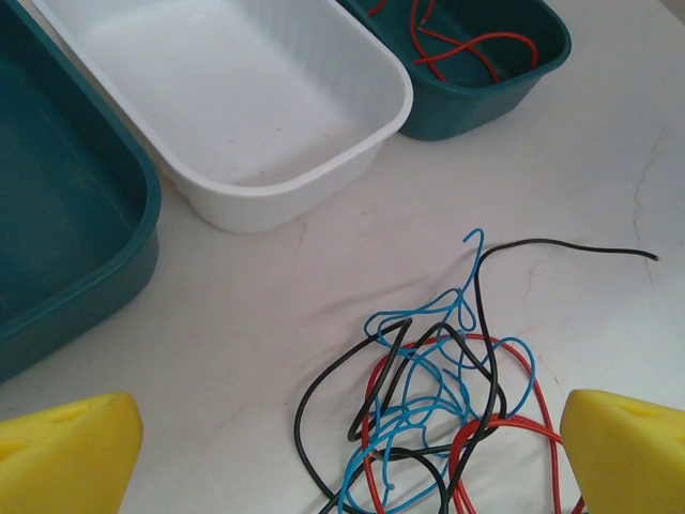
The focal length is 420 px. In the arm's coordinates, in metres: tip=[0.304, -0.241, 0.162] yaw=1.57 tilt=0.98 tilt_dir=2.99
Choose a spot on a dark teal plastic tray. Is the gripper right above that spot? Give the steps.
Dark teal plastic tray: at (79, 186)
Where the gripper would land: (289, 457)
Gap right in the image ≈ -0.138 m
Gap up in the image ≈ 0.148 m
Image right, in the arm's axes = (cos(yaw), sin(yaw)) = (cos(1.57), sin(1.57)) = (0.001, 1.000)
Image up, in the arm's axes = (-sin(yaw), cos(yaw)) = (-1.000, 0.001)
Move = gap right · image right + gap up · image up = -0.138 · (0.001, 1.000) + 0.148 · (-1.000, 0.001) = (-0.148, -0.138) m
Goal = tip + move = (0.304, -0.241) + (-0.148, -0.138) = (0.156, -0.379) m
Length of the move = √((-0.148)² + (-0.138)²) = 0.202 m
Lined up (within 0.02 m)? 0.202 ≥ 0.02, so no
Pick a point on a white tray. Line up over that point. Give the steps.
White tray: at (264, 102)
Where the gripper would land: (289, 457)
Gap right in the image ≈ -0.033 m
Gap up in the image ≈ 0.242 m
Image right, in the arm's axes = (cos(yaw), sin(yaw)) = (cos(1.57), sin(1.57)) = (0.001, 1.000)
Image up, in the arm's axes = (-sin(yaw), cos(yaw)) = (-1.000, 0.001)
Move = gap right · image right + gap up · image up = -0.033 · (0.001, 1.000) + 0.242 · (-1.000, 0.001) = (-0.242, -0.033) m
Goal = tip + move = (0.304, -0.241) + (-0.242, -0.033) = (0.062, -0.274) m
Length of the move = √((-0.242)² + (-0.033)²) = 0.244 m
Lined up before moving (within 0.02 m)? 0.244 ≥ 0.02, so no
